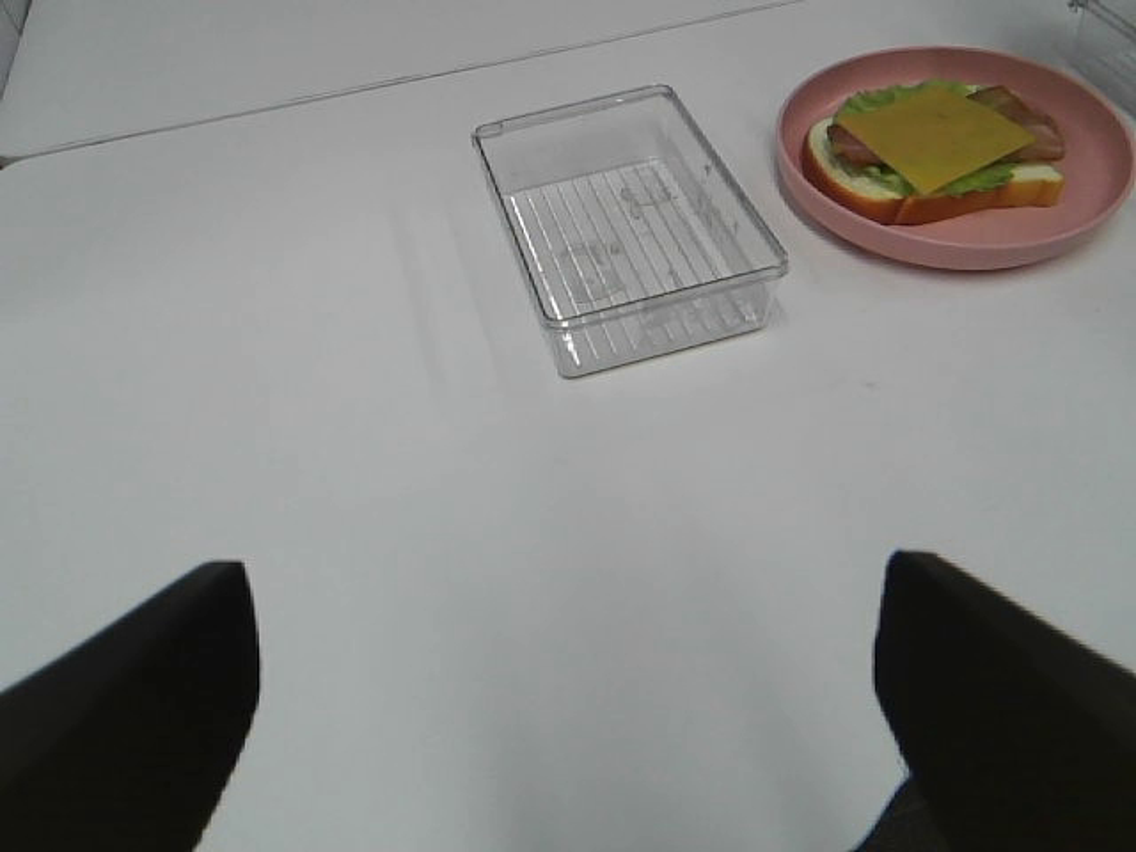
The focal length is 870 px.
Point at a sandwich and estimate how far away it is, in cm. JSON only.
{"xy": [925, 151], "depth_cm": 53.3}
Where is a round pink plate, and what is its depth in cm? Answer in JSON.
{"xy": [991, 238], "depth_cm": 52.0}
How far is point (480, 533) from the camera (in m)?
0.415
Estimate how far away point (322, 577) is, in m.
0.404
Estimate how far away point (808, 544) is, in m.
0.400
